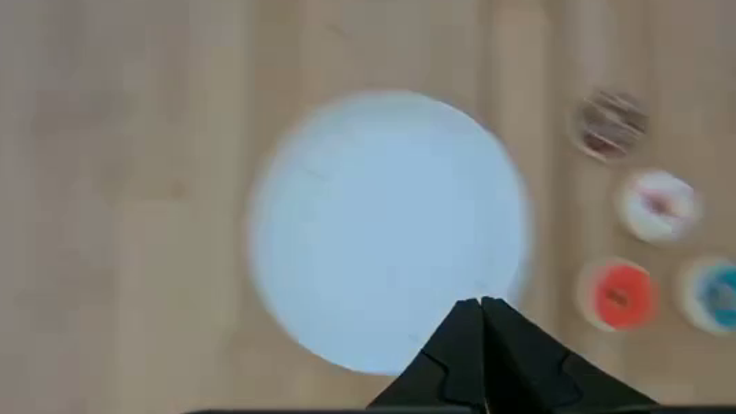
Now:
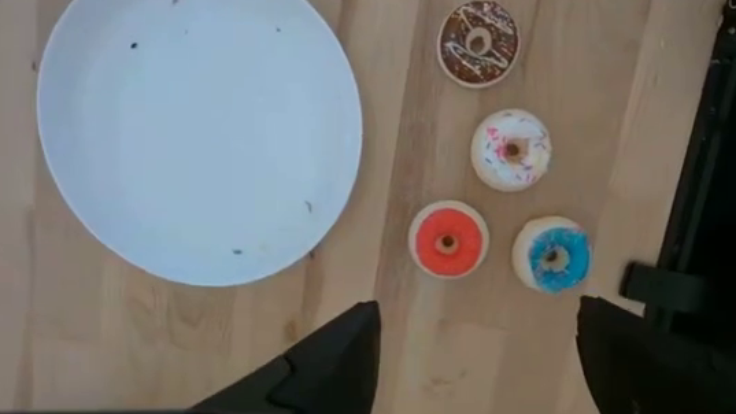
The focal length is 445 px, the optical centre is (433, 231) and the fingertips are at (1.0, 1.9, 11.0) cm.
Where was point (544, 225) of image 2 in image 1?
[702, 266]
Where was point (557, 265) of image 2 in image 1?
[730, 303]
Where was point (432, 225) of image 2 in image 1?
[601, 285]
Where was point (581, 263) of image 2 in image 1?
out of view
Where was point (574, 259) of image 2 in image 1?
out of view
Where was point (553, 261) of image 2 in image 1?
[722, 298]
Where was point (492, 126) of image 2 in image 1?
[637, 187]
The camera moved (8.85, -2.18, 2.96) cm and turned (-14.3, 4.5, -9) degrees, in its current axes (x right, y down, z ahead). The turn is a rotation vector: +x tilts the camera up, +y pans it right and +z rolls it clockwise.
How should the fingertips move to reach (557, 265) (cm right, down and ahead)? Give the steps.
Same point in image 1: (730, 303)
Lens distortion: small
Corrected for the turn = (730, 303) rotated by (14.3, -4.5, 9) degrees = (671, 231)
Shift in x = 671 − 557 = 114 px
Pixels from centre = 671 − 433 = 238 px
Depth = (focal length × move right − pixels from centre × move ahead) / shift = (445 × 8.85 − 238 × 2.96) / 114 = (3938.25 − 704.48) / 114 = 3233.77 / 114 = 28.4 cm
Right of the camera = (x − centre x) × depth / focal length = (557 − 433) × 28.4 / 445 = 7.9 cm
Down from the camera = (y − centre y) × depth / focal length = (265 − 231) × 28.4 / 445 = 2.2 cm
Offset = (right, down, depth) − fingertips = (7.9, 2.2, 28.4) − (1.0, 1.9, 11.0) = (6.9, 0.3, 17.4) cm
Between the fingers? no
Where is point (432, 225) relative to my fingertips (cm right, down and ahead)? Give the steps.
Same point in image 1: (601, 285)
Lens distortion: small
Corrected for the turn = (601, 285) rotated by (14.3, -4.5, 9) degrees = (560, 196)
Shift in x = 560 − 432 = 128 px
Pixels from centre = 560 − 433 = 127 px
Depth = (focal length × move right − pixels from centre × move ahead) / shift = (445 × 8.85 − 127 × 2.96) / 128 = (3938.25 − 375.92) / 128 = 3562.33 / 128 = 27.8 cm
Right of the camera = (x − centre x) × depth / focal length = (432 − 433) × 27.8 / 445 = -0.1 cm
Down from the camera = (y − centre y) × depth / focal length = (225 − 231) × 27.8 / 445 = -0.4 cm
Offset = (right, down, depth) − fingertips = (-0.1, -0.4, 27.8) − (1.0, 1.9, 11.0) = (-1.1, -2.3, 16.8) cm
Between the fingers? no
